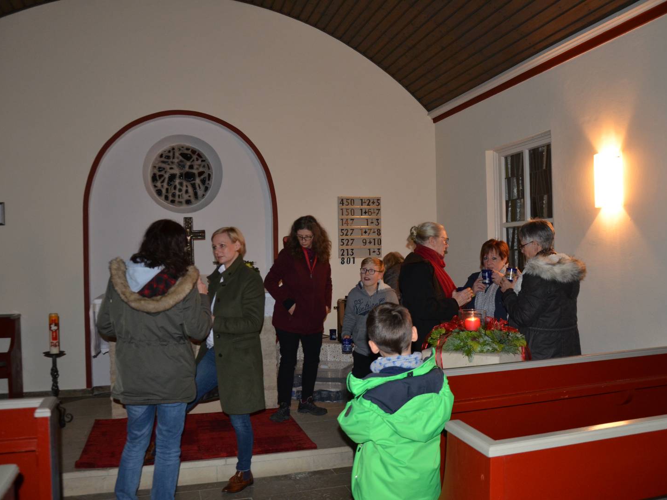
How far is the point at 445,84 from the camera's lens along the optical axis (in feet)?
21.5

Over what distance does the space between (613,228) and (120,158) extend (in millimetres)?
5063

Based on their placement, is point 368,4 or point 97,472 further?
point 368,4

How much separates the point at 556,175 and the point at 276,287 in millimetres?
2695

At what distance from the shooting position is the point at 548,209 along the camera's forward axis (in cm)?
539

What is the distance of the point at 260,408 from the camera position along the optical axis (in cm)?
321

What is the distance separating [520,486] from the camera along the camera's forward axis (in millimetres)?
1866

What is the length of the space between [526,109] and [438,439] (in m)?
4.15

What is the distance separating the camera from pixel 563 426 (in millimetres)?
2863

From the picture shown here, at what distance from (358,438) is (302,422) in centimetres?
264

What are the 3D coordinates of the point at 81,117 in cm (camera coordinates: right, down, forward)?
(-270, -142, 621)

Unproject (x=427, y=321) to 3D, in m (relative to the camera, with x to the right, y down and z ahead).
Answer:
(0.63, 0.47, 3.78)

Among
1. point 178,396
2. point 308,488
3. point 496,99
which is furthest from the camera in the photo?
point 496,99

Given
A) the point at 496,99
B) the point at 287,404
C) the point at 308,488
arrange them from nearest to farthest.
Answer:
the point at 308,488, the point at 287,404, the point at 496,99

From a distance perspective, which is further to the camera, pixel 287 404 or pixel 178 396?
pixel 287 404

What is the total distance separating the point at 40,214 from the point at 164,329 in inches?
163

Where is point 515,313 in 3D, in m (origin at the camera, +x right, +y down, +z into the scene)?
(1.08, 0.38, 3.38)

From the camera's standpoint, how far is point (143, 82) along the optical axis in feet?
20.9

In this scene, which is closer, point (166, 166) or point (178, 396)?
point (178, 396)

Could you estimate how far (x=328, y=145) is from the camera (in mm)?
6952

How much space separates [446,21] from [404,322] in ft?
14.1

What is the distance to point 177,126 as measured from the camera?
6596 mm

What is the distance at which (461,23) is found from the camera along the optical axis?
5.47 metres
